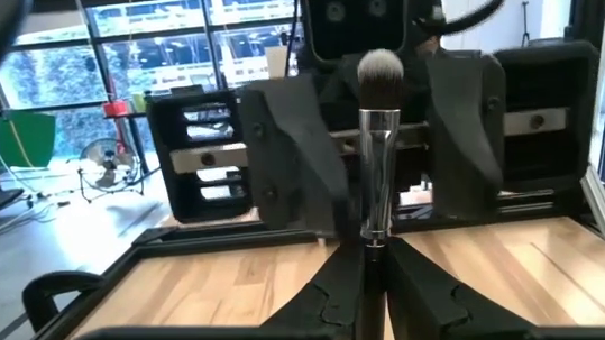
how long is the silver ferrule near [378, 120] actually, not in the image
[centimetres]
3.7 centimetres
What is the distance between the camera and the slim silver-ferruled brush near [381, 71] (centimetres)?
8.9 centimetres
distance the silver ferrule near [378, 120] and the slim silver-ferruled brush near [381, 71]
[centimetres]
1.2 centimetres
